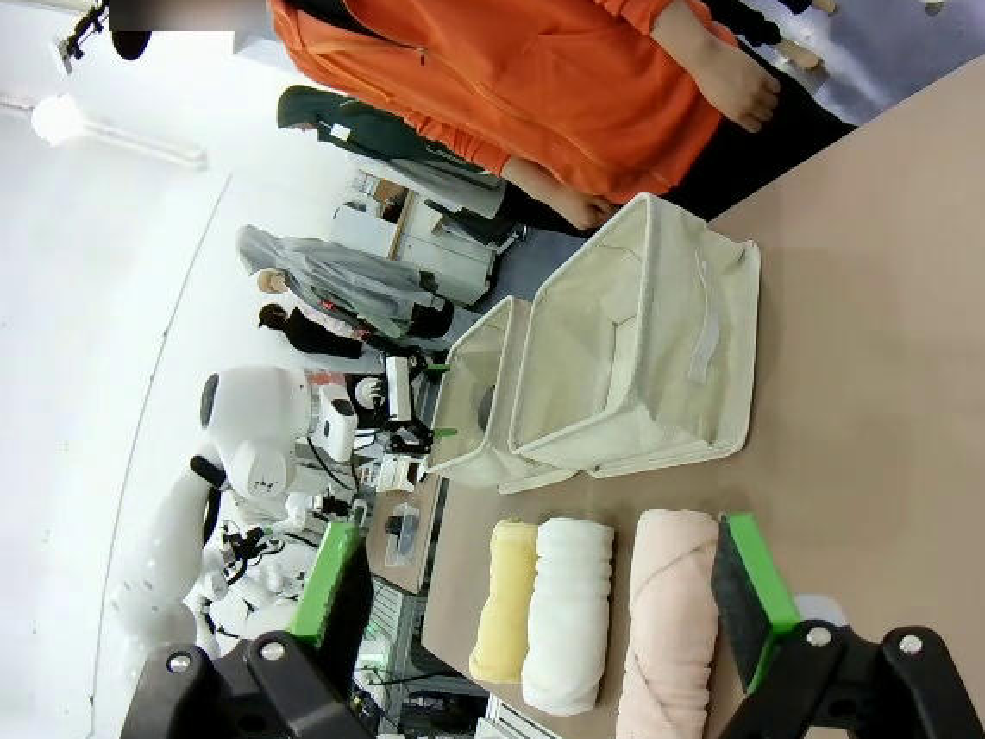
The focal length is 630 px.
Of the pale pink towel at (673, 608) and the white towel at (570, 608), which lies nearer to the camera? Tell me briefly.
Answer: The pale pink towel is nearer.
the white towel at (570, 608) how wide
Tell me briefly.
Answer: I'd estimate 8.1 cm.
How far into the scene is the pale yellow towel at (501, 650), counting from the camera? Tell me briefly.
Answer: 72.5 cm.
